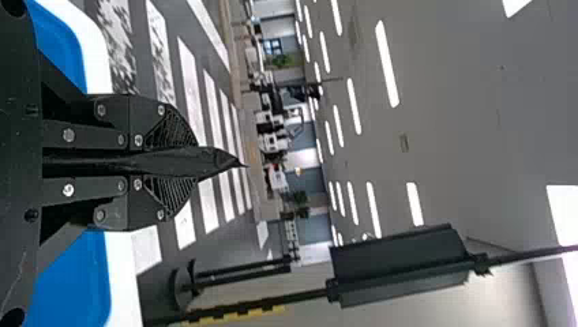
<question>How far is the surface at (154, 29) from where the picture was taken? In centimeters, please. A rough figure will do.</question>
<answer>288 cm</answer>
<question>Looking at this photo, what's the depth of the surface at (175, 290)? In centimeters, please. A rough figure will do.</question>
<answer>211 cm</answer>
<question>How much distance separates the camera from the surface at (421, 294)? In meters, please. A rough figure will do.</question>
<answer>2.16 m</answer>
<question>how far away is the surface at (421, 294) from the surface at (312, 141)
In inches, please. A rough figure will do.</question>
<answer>412 in</answer>
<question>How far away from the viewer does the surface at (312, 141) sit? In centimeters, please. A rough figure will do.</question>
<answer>1245 cm</answer>
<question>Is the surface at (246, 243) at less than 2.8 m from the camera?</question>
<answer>no</answer>
